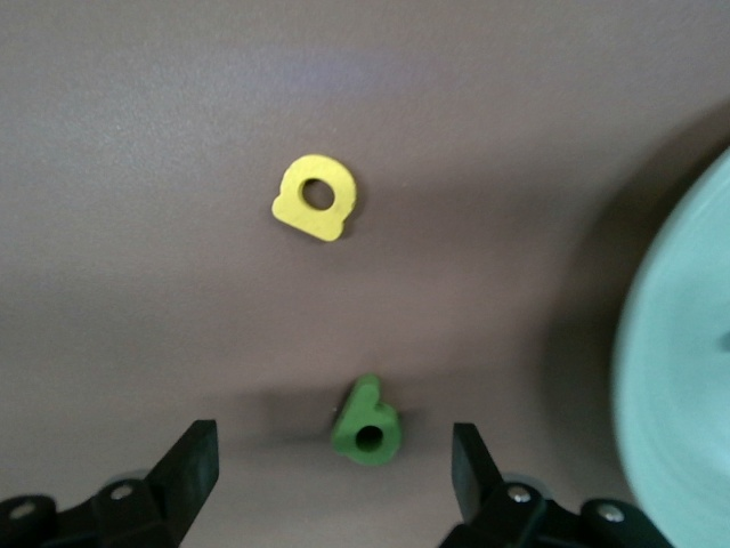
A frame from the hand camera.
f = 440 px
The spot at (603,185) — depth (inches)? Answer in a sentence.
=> As far as I can tell, the spot at (603,185) is 5.8 inches from the camera.
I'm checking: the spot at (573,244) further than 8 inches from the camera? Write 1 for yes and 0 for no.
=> 0
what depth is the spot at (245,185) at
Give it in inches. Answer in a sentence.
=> The z-distance from the camera to the spot at (245,185) is 5.9 inches.
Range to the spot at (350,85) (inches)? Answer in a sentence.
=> Relative to the camera, the spot at (350,85) sits at a depth of 5.6 inches.
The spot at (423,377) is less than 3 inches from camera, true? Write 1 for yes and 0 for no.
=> 0
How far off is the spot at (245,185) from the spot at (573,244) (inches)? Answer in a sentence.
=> The spot at (245,185) lies at a distance from the spot at (573,244) of about 4.5 inches.
